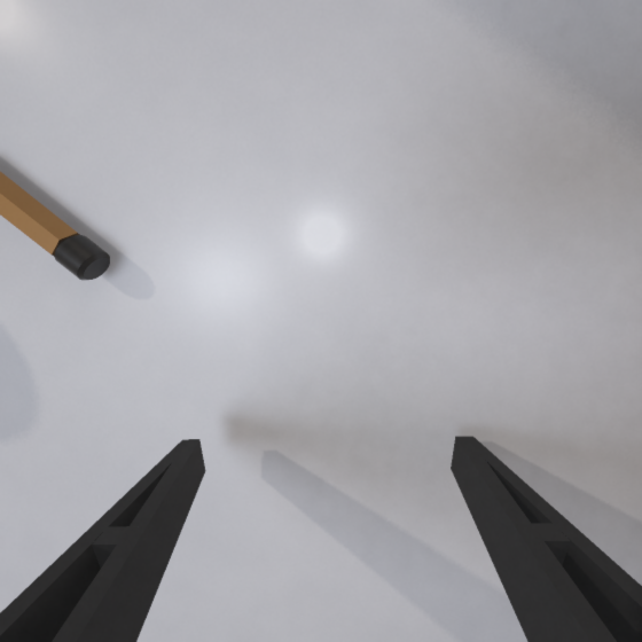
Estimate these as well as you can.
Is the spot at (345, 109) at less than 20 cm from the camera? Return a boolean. True
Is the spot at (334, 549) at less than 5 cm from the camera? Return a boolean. False
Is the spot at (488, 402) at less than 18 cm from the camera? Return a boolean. True
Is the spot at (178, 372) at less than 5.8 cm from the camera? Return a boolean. False
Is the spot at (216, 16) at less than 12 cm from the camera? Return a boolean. True
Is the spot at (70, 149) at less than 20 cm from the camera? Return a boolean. True
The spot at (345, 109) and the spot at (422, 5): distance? 2.5 cm.
